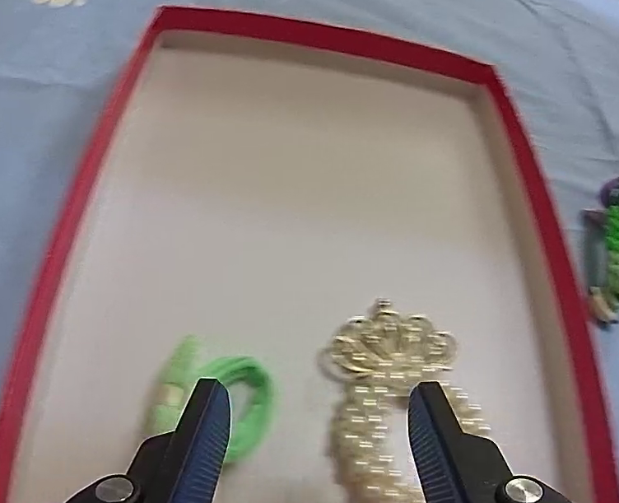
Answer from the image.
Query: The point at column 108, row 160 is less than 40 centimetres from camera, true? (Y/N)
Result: Y
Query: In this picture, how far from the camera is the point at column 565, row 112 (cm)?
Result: From the viewpoint of this photo, the point at column 565, row 112 is 33.2 centimetres away.
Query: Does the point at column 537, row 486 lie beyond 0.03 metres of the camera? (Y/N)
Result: Y
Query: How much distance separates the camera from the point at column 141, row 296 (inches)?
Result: The camera is separated from the point at column 141, row 296 by 7.5 inches.
